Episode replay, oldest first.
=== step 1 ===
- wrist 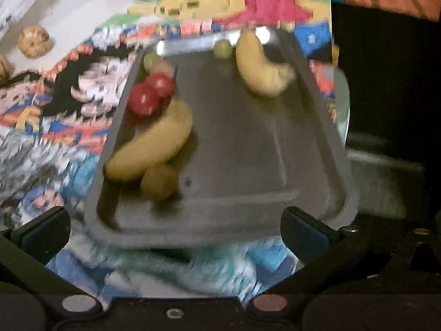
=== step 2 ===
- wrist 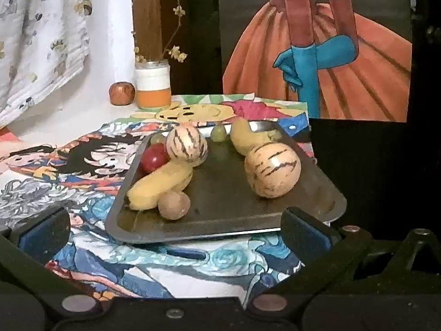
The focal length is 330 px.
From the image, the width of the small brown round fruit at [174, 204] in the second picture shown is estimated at 2.8 cm.
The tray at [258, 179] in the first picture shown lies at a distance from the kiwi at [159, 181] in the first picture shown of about 7.8 cm.
